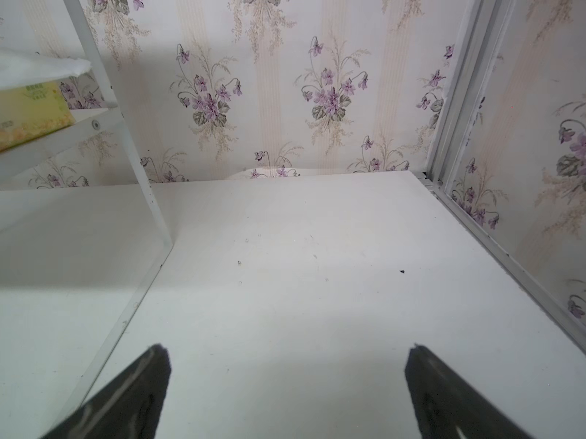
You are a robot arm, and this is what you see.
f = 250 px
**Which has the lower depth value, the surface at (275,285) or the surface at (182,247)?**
The surface at (275,285).

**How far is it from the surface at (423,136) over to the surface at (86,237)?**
Approx. 602 mm.

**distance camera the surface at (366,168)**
Approx. 525 mm.

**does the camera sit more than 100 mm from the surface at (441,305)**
Yep.

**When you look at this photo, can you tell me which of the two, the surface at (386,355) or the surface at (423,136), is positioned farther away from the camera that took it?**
The surface at (423,136).

